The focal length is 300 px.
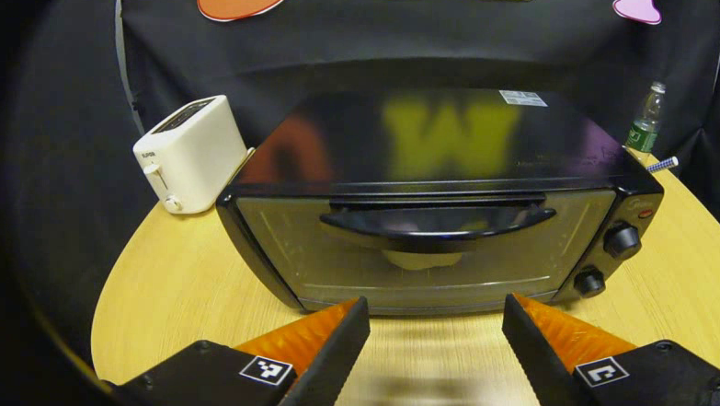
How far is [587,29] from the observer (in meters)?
0.39

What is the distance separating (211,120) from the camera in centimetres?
46.1

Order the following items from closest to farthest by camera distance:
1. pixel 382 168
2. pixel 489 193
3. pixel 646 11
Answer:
pixel 489 193 → pixel 382 168 → pixel 646 11

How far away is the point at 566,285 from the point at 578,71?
0.58 meters

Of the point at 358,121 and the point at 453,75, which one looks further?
the point at 453,75

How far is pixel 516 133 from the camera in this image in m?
0.19

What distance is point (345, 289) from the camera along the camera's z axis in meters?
0.24

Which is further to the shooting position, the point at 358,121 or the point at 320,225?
the point at 358,121

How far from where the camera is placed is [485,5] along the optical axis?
0.44 metres

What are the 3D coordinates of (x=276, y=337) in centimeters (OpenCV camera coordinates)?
(-4.0, 6.5, 11.2)

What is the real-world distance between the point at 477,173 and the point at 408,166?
0.04 m

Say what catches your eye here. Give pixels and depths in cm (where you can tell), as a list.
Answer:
- bottle (645, 118): 28.2 cm
- oven (439, 209): 15.1 cm
- toaster (189, 152)

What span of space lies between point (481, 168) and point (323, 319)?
128 mm

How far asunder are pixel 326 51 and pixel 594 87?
2.037 ft

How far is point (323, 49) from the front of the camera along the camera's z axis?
21.49 inches

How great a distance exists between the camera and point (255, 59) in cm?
56.0

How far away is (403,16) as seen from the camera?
19.22 inches

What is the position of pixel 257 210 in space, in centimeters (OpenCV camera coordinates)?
(-6.7, 0.6, 18.2)
